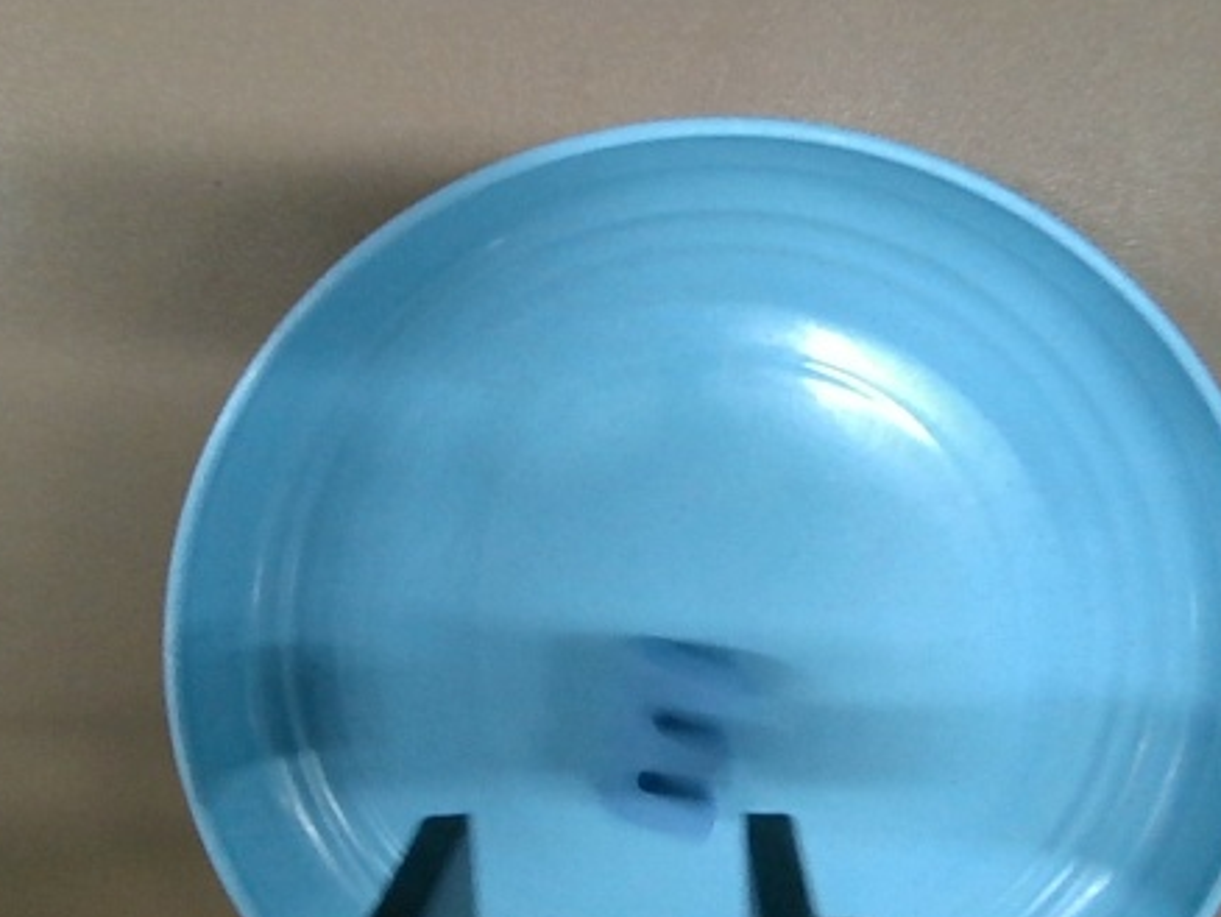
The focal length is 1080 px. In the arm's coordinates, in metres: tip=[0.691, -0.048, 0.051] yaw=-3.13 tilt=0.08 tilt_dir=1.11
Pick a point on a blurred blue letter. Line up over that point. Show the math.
Blurred blue letter: pixel (673, 751)
Spot straight below the gripper: (628, 737)
Error right in the picture ≈ 0.009 m
Error up in the picture ≈ -0.002 m
Picture right, in the arm's axes = (cos(yaw), sin(yaw)) = (cos(-3.13), sin(-3.13)) = (-1.000, -0.012)
Picture up, in the arm's axes = (-sin(yaw), cos(yaw)) = (0.012, -1.000)
Move = error right × picture right + error up × picture up = 0.009 × (-1.000, -0.012) + (-0.002) × (0.012, -1.000) = (-0.009, 0.002) m
Goal = tip + move = (0.691, -0.048) + (-0.009, 0.002) = (0.682, -0.046) m
Distance to move = √((-0.009)² + 0.002²) = 0.009 m
Already lined up (within 0.02 m)? 0.009 < 0.02, so yes
